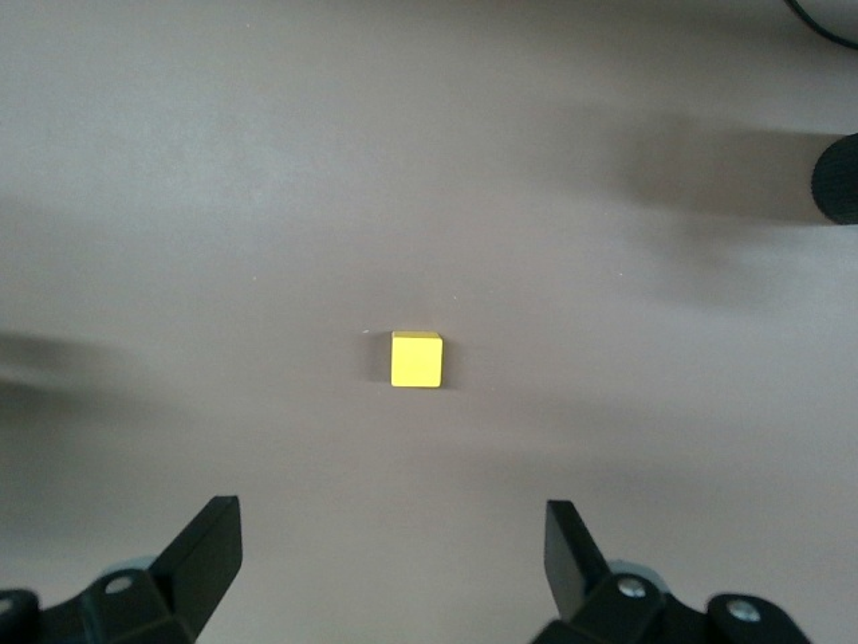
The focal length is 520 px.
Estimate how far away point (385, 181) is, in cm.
54.5
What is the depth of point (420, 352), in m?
0.520
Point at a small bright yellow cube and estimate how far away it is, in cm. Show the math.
Position in the image: (416, 352)
Endpoints: (416, 332), (416, 387)
Size in the image = 387 − 332 = 55 px
Real size ≈ 5.5 cm
Distance from the camera = focal length × real size ÷ size in the image = 520 × 5.5 ÷ 55 = 52.0 cm
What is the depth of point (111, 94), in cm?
52.7
